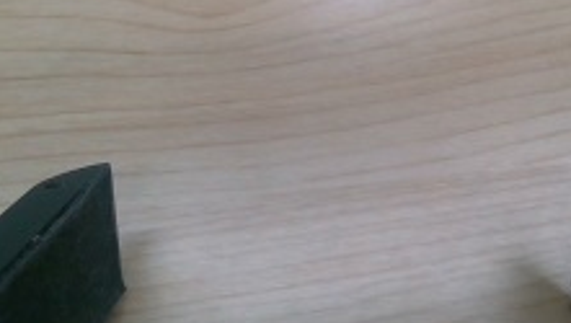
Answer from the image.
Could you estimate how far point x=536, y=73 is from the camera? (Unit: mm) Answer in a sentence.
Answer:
From the viewpoint of this photo, point x=536, y=73 is 125mm away.
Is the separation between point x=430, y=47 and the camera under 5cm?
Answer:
No
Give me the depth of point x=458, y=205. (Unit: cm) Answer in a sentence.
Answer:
Seen from the camera, point x=458, y=205 lies at a depth of 10.9cm.
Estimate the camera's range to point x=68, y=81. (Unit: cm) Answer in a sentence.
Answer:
In this image, the depth of point x=68, y=81 is roughly 12.3cm.
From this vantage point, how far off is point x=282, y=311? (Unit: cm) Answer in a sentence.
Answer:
Point x=282, y=311 lies at roughly 9.9cm from the camera.
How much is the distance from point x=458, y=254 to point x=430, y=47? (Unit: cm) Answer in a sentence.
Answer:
The actual distance between point x=458, y=254 and point x=430, y=47 is close to 5.0cm.
